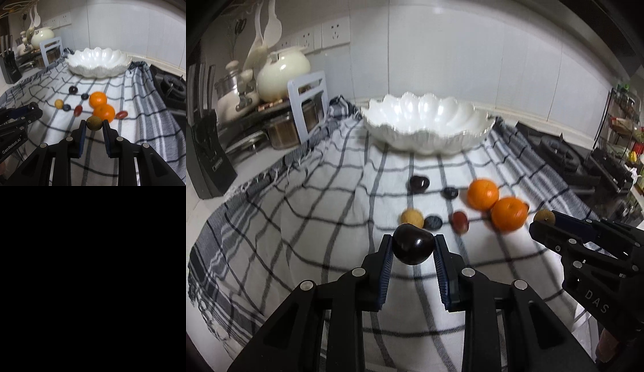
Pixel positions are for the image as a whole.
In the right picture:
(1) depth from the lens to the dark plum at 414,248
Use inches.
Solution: 4.2 in
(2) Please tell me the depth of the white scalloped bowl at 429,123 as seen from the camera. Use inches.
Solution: 16.8 in
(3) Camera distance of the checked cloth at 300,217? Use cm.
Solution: 21.0 cm
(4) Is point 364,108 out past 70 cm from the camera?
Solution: No
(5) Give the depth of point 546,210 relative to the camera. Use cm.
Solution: 12.9 cm
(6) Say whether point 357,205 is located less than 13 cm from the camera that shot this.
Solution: No
